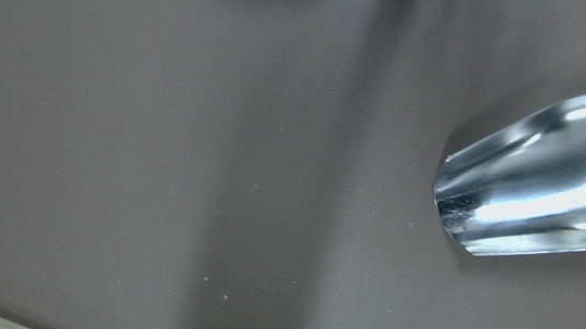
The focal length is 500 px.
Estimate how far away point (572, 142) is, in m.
0.321
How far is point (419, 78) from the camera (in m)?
0.356
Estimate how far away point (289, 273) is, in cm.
36.1
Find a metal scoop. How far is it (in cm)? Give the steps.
Pixel: (580, 175)
Endpoints: (552, 106), (564, 251)
Span in pixels = sqrt((564 - 552)^2 + (251 - 106)^2) = 145 px
Physical span: about 9.4 cm
Depth = focal length * physical span / span in pixels = 500 * 9.4 / 145 = 32.4 cm
